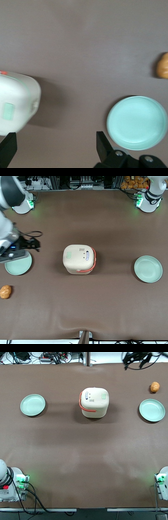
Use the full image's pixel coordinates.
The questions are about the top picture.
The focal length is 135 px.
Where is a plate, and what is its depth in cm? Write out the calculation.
Location: (137, 122)
Edges: (137, 96), (137, 150)
Apparent size = 150 - 96 = 54 px
Physical size ≈ 19.8 cm
Distance = focal length · physical size / apparent size = 135 · 19.8 / 54 = 49.5 cm
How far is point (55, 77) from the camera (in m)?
0.51
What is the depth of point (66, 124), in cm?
52.3
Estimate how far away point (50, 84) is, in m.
0.51
